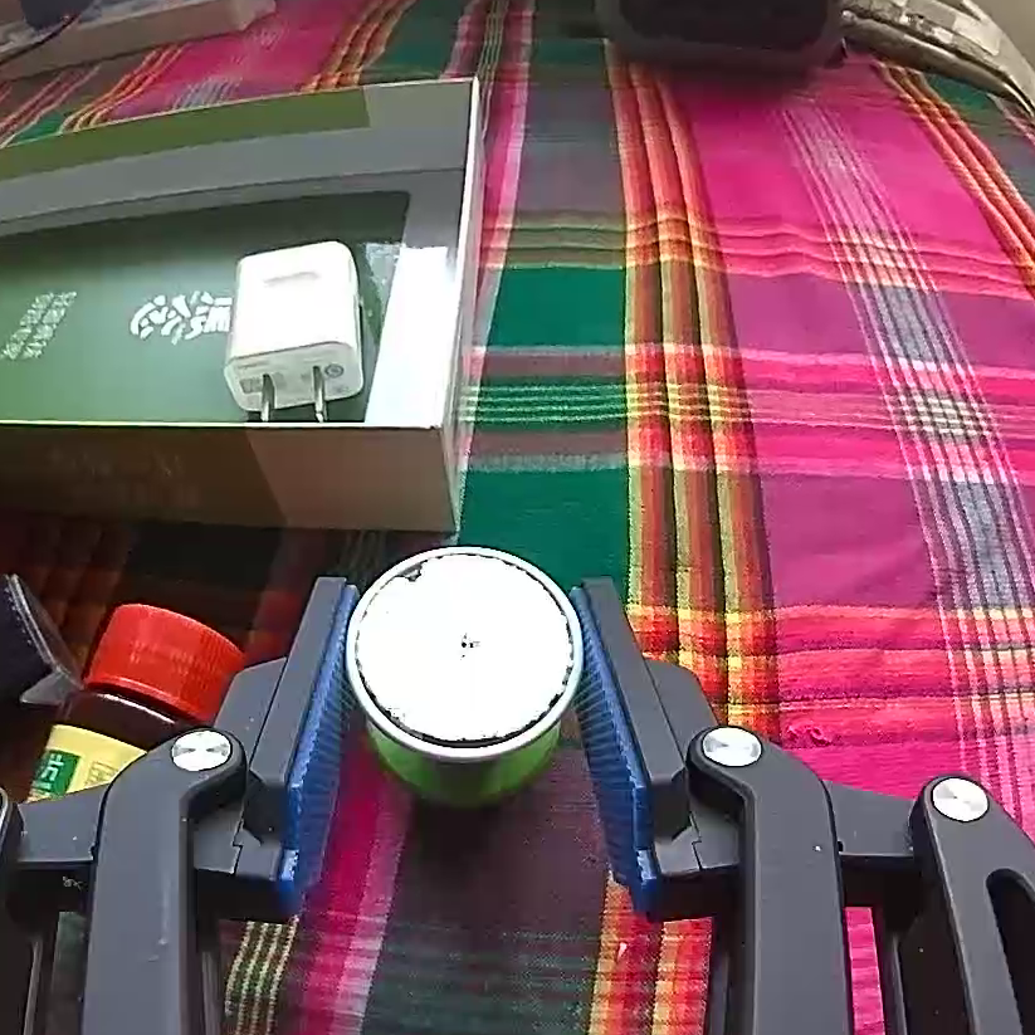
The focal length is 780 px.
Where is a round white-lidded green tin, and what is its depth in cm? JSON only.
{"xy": [463, 650], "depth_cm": 10.4}
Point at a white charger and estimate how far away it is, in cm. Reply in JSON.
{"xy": [296, 321], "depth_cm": 18.2}
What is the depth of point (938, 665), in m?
0.13
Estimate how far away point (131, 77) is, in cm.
38.9
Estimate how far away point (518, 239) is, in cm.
23.4
